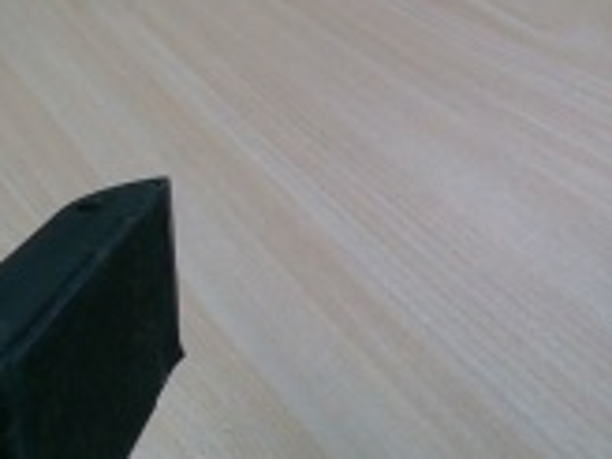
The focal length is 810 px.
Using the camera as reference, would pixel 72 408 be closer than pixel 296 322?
Yes

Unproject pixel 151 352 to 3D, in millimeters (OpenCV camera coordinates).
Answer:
(-16, 13, 92)

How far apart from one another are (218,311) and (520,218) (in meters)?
0.071

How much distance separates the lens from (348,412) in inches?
6.30

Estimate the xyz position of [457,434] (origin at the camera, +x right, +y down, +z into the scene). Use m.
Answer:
(0.028, 0.038, 0.152)

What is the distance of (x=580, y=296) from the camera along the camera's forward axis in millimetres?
165

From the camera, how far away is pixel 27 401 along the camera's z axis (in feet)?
0.222

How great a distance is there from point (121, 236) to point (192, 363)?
0.096 metres

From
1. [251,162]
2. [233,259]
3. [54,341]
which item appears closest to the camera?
[54,341]

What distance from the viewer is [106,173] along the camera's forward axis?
0.731ft

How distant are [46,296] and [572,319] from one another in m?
0.118

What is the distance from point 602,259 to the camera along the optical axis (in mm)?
170

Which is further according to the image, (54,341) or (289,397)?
(289,397)

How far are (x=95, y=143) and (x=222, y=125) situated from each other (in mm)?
36

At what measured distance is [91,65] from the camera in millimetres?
260

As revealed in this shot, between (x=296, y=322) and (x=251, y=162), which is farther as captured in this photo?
(x=251, y=162)

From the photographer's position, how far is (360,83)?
0.745 feet

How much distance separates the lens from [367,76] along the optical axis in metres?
0.228

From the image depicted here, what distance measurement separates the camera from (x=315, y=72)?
0.770 feet

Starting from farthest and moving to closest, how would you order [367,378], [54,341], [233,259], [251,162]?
[251,162] > [233,259] > [367,378] > [54,341]

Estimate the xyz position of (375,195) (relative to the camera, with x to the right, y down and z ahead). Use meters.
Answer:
(0.017, -0.008, 0.196)

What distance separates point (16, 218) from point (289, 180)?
2.80 inches

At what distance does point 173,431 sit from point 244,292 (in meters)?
0.034
